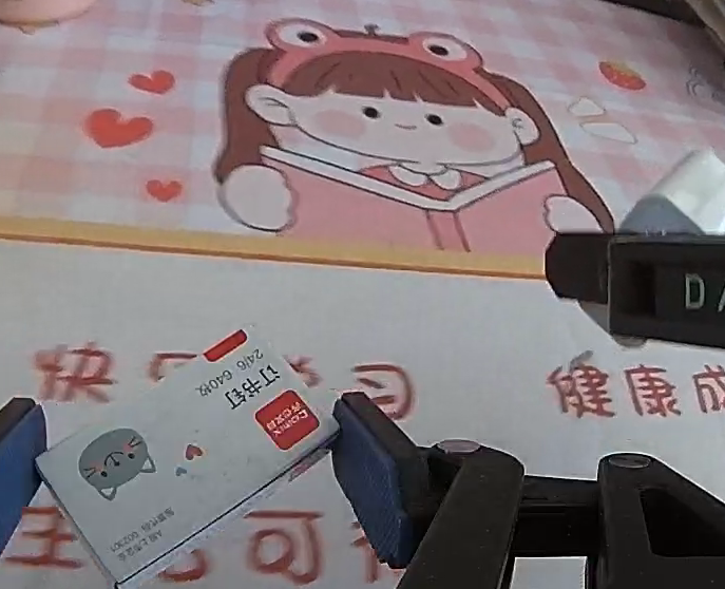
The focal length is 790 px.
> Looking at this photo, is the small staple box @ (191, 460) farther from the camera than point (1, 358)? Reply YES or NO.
NO
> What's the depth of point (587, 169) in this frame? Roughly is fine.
Its depth is about 43 cm.
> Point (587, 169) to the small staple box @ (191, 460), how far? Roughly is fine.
It's about 35 cm.
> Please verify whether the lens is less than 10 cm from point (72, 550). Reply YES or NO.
NO
